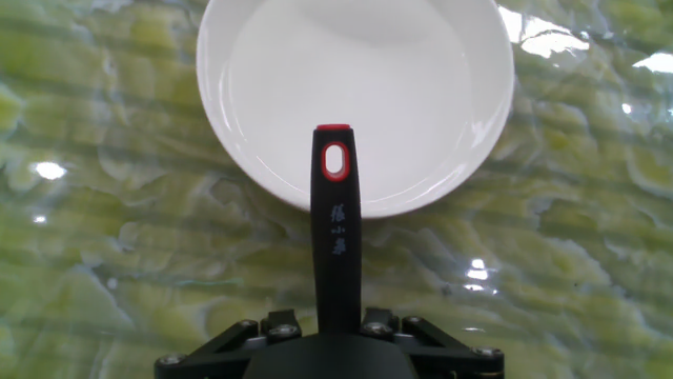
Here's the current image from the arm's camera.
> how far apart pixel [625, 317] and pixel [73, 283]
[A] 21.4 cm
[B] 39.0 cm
B
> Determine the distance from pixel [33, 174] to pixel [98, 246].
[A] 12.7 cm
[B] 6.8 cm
B
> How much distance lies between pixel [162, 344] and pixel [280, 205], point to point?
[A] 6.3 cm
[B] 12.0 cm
B
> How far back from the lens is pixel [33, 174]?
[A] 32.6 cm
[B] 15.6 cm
A
